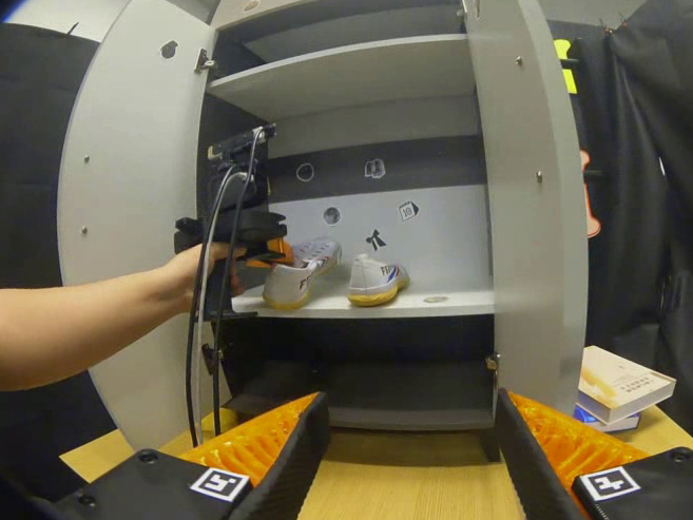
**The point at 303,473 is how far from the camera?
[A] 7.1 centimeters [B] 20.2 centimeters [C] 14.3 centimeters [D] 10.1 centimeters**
D

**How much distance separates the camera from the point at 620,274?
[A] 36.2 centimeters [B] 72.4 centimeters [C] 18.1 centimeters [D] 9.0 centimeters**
B

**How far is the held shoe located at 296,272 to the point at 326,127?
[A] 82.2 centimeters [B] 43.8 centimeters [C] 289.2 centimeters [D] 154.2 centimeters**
B

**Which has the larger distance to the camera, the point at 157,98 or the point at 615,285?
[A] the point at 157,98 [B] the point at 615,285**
B

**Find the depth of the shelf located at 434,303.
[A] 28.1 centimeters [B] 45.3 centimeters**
B

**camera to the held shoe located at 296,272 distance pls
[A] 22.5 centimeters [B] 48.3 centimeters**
B

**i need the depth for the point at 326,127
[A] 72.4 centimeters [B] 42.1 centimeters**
A

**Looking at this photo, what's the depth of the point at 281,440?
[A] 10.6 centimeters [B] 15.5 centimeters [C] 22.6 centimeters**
A

